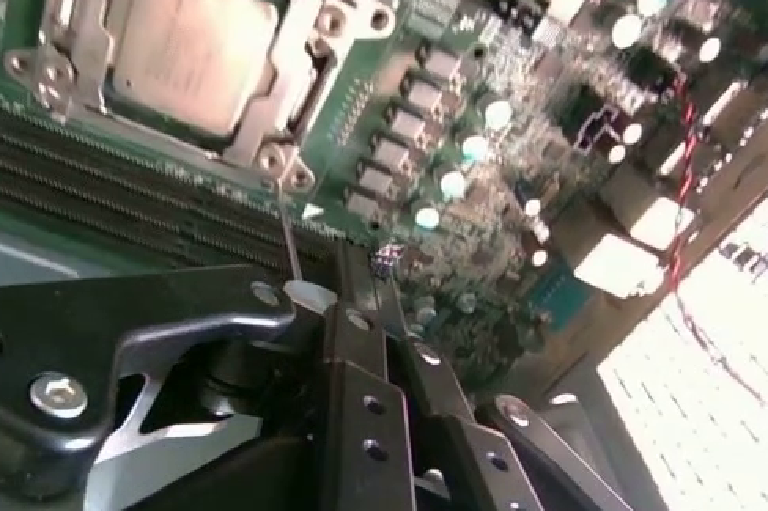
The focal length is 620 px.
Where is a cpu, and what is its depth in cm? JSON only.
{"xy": [202, 47], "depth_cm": 17.7}
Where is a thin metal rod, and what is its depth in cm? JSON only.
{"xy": [290, 235], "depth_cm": 22.0}
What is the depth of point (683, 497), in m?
0.170
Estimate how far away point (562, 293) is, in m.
0.233
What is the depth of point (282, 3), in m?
0.171
